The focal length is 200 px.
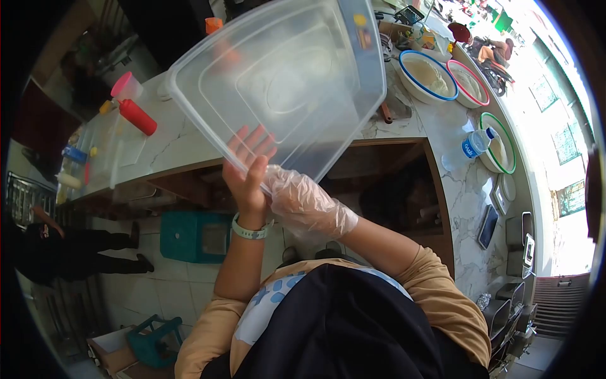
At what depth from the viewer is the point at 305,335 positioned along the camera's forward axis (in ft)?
0.527

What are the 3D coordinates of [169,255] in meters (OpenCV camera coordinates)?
(-0.715, 0.335, 0.821)

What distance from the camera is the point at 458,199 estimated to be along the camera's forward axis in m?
0.496

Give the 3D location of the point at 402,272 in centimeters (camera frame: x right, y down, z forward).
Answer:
(17.1, 13.6, 28.3)

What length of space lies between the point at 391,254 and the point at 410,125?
489mm

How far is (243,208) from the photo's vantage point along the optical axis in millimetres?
273

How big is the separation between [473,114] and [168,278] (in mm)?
2210

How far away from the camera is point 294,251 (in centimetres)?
122.5

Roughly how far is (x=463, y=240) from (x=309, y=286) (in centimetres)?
57.1

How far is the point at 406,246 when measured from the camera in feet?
0.927

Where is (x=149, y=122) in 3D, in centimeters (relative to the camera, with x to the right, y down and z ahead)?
(-55.2, -25.5, 49.9)

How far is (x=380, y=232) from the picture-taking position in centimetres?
28.8

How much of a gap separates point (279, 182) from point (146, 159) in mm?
634

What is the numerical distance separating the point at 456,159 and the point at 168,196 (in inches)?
47.82

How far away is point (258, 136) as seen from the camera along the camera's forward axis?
11.49 inches

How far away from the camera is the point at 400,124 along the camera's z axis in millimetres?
560

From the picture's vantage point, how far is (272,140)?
0.310 metres

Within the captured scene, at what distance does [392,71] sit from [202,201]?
1.140 metres
